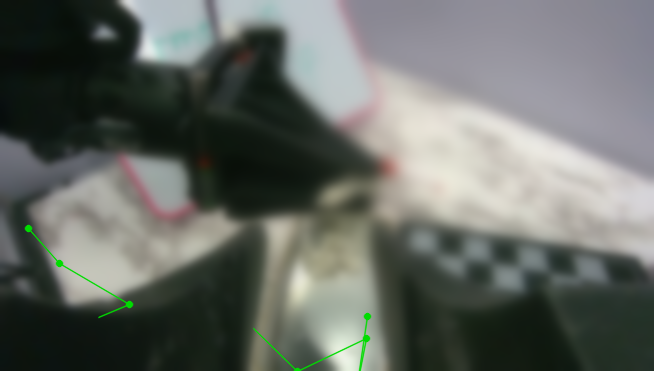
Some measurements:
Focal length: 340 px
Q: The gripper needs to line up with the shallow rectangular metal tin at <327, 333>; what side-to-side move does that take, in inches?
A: 0.2 right
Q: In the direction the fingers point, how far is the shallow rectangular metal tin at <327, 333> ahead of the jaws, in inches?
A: 1.1
